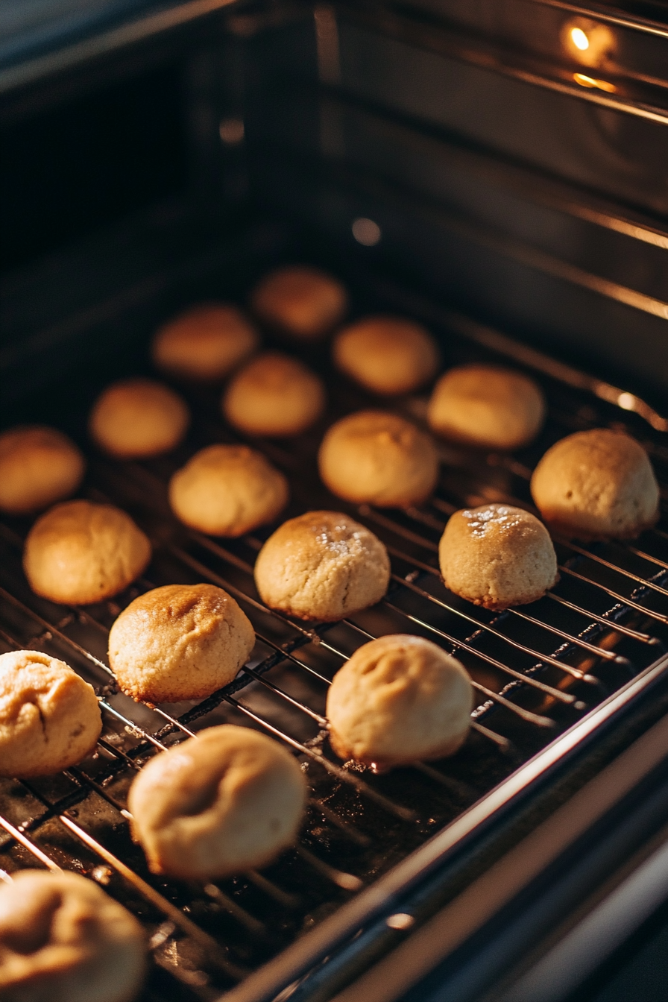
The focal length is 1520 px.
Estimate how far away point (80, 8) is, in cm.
58.2
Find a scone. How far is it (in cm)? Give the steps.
Location: (216, 804)
Endpoints: (132, 833), (303, 774)
Span in the image = sqrt((303 - 132)**2 + (833 - 774)**2) = 181 px
Real span ~ 5.9 cm
Depth = focal length * real span / span in the image = 1520 * 5.9 / 181 = 49.5 cm
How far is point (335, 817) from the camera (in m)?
0.54
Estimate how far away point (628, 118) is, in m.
0.61
